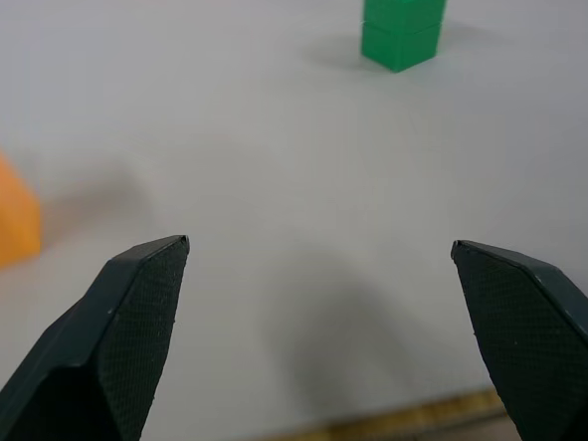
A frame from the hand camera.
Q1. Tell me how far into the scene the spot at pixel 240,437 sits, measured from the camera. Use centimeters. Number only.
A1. 10.7

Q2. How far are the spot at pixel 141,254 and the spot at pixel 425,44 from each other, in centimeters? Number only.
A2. 21.8

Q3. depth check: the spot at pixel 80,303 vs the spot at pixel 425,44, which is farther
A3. spot at pixel 425,44

